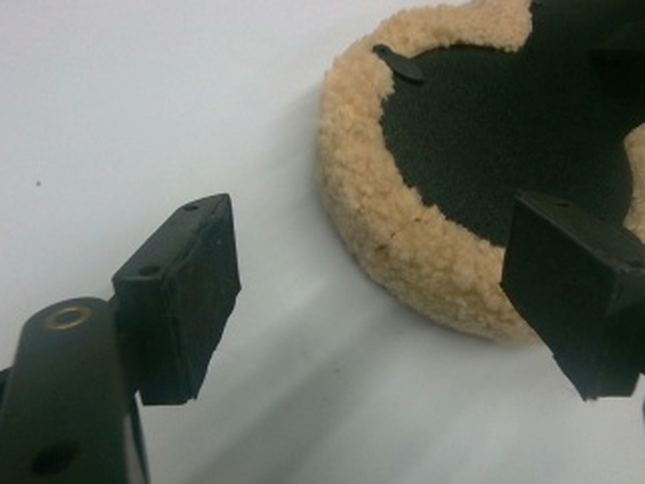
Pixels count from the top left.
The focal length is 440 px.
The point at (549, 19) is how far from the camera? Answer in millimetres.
It's 181 millimetres away.
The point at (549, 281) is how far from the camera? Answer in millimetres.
It's 82 millimetres away.
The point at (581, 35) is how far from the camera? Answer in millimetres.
It's 180 millimetres away.
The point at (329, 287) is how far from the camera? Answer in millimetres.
It's 140 millimetres away.
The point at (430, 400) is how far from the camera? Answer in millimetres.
It's 128 millimetres away.
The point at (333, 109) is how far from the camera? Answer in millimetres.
It's 141 millimetres away.
